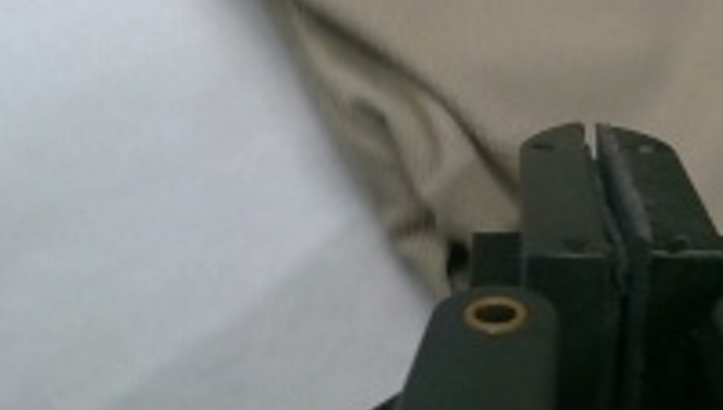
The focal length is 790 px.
Prompt: If I'm looking through this camera, how far away is the surface at 383,78? Reply in plain English.
Response: The estimated depth of the surface at 383,78 from the camera is 4.8 inches.

Prompt: From this vantage point, how far off is the surface at 350,223? Reply in plain English.
Response: The picture puts the surface at 350,223 at a depth of 4.8 inches.

Prompt: For this image, determine the depth of the surface at 1,132. Reply in plain English.
Response: The picture puts the surface at 1,132 at a depth of 5.1 inches.

Prompt: Determine the distance from the surface at 383,78 to the surface at 19,125. Reply in plain English.
Response: In the real scene, the surface at 383,78 and the surface at 19,125 are separated by 2.2 inches, point to point.

Prompt: Distance of the surface at 19,125 from the lens? Reply in plain English.
Response: The picture puts the surface at 19,125 at a depth of 5.1 inches.

Prompt: Give me the range from the camera to the surface at 56,350. Reply in plain English.
Response: The range from the camera to the surface at 56,350 is 4.4 inches.

Prompt: Estimate the distance that separates the surface at 506,81 and the surface at 1,132. Reply in plain English.
Response: distance from the surface at 506,81 to the surface at 1,132 is roughly 3.0 inches

